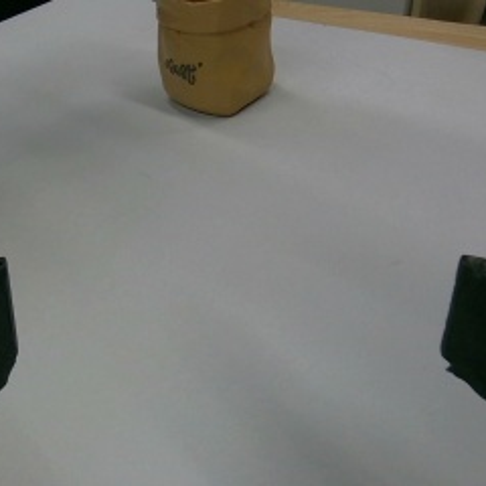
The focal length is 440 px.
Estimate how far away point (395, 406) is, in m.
0.15
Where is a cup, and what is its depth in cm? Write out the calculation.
Position in the image: (215, 55)
Opposite edges: (158, 58), (272, 58)
Span in pixels = 272 - 158 = 114 px
Real span ~ 7.9 cm
Depth = focal length * real span / span in pixels = 440 * 7.9 / 114 = 30.5 cm
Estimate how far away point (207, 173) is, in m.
0.27
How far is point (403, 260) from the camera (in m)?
0.20
